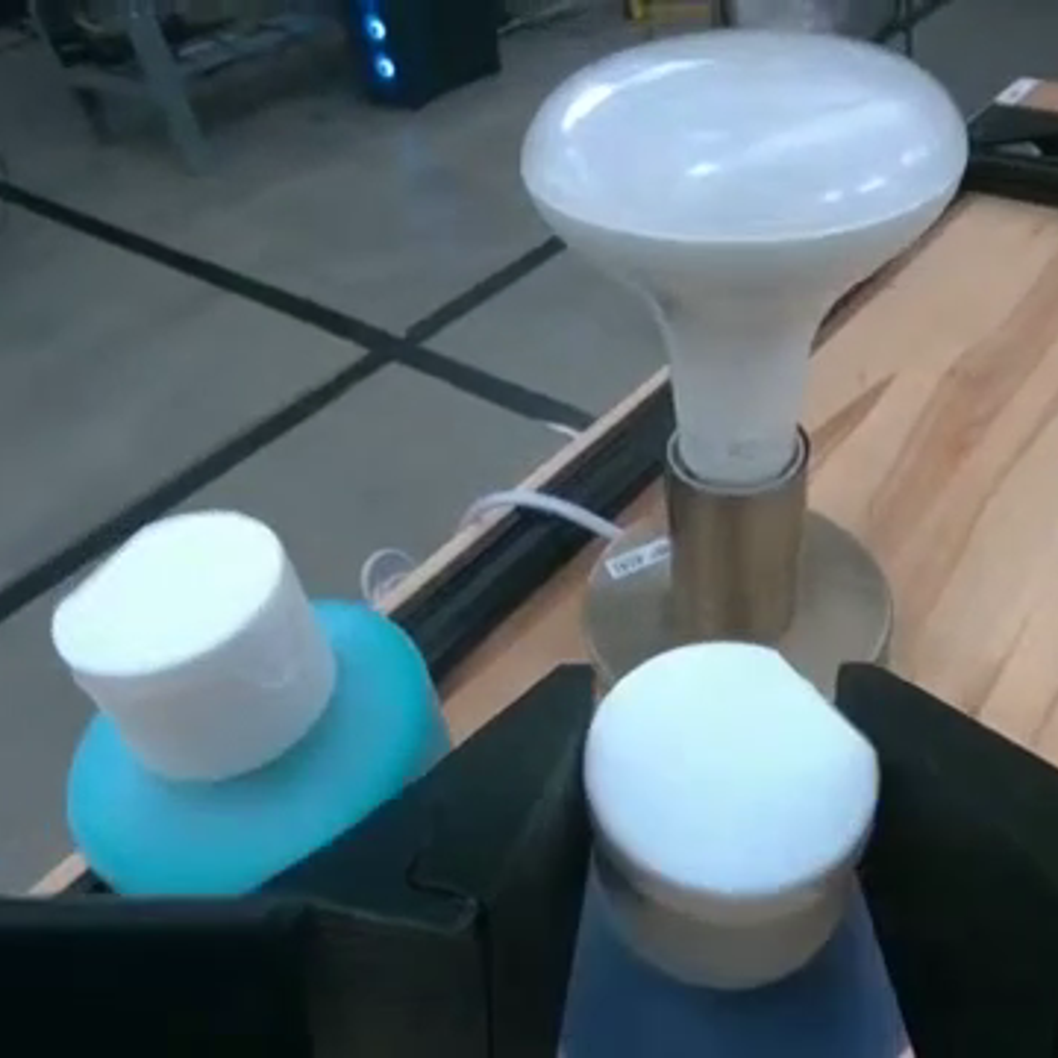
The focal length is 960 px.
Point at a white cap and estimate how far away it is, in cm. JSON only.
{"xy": [183, 630], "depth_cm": 10.8}
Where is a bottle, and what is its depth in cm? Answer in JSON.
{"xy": [268, 724], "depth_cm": 11.7}
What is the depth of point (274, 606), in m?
0.113
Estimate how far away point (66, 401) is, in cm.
207.2
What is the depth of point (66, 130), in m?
3.367
